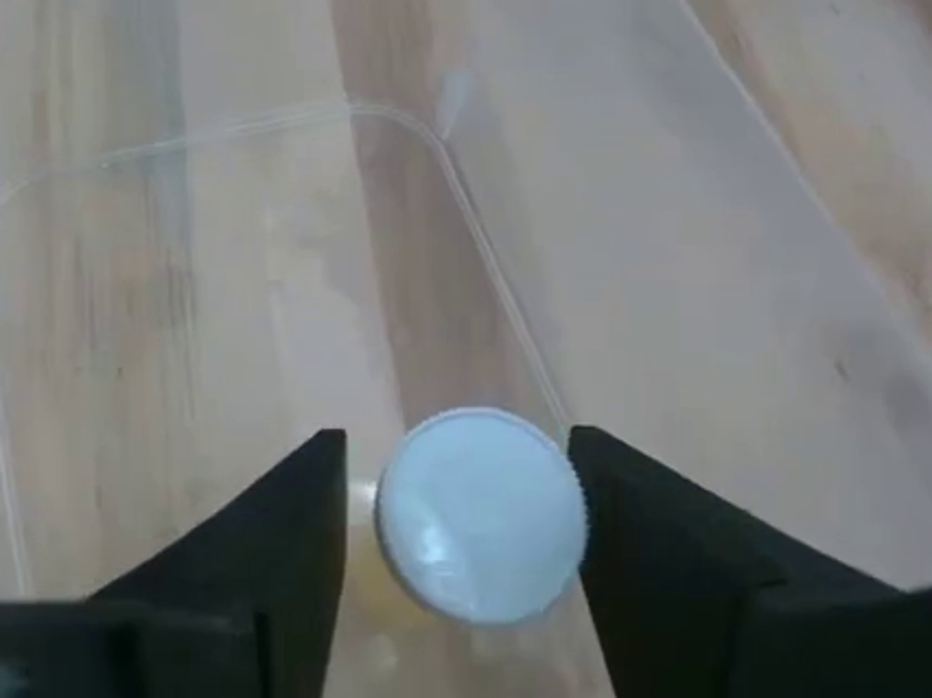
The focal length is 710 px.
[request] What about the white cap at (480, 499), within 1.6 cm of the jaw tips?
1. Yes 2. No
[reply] 2.
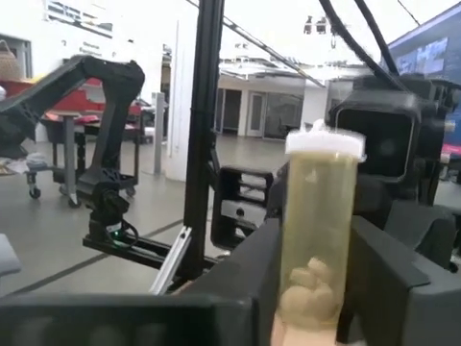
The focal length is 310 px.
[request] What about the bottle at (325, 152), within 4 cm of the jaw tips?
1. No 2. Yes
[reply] 2.
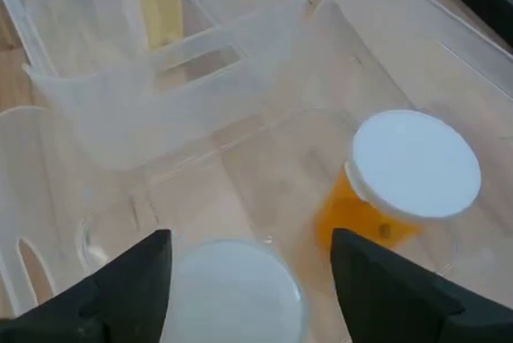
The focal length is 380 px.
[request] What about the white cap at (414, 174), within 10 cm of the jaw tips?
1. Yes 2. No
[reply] 1.
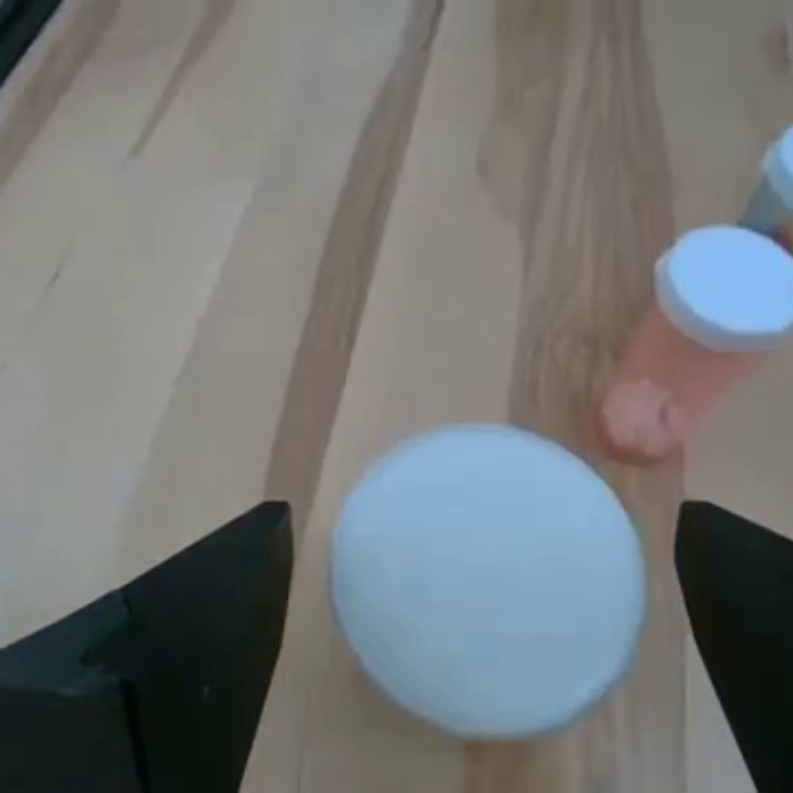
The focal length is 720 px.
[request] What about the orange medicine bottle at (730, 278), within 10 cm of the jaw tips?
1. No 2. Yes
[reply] 2.
